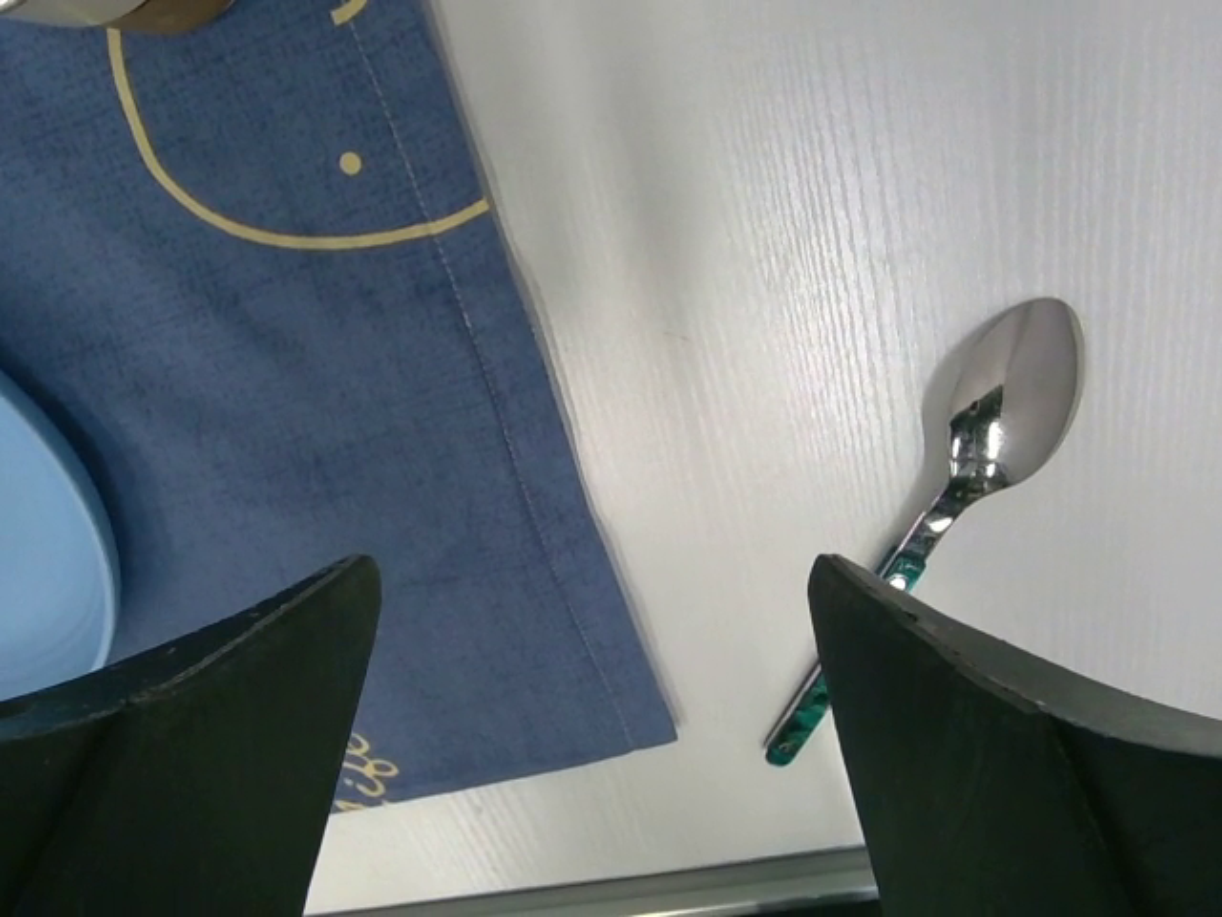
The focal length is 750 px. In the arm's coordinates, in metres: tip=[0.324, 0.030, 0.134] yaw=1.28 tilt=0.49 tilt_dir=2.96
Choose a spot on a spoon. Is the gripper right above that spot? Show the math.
Spoon: pixel (993, 409)
Going straight down, the gripper lands at: (617, 392)
Offset right in the picture ≈ 0.127 m
Offset up in the picture ≈ -0.001 m
Picture right, in the arm's axes = (cos(yaw), sin(yaw)) = (cos(1.28), sin(1.28)) = (0.287, 0.958)
Picture up, in the arm's axes = (-sin(yaw), cos(yaw)) = (-0.958, 0.287)
Move = offset right × picture right + offset up × picture up = 0.127 × (0.287, 0.958) + (-0.001) × (-0.958, 0.287) = (0.037, 0.121) m
Target = tip + move = (0.324, 0.030) + (0.037, 0.121) = (0.361, 0.151) m
Length of the move = √(0.037² + 0.121²) = 0.127 m
Lined up (within 0.02 m)? 0.127 ≥ 0.02, so no
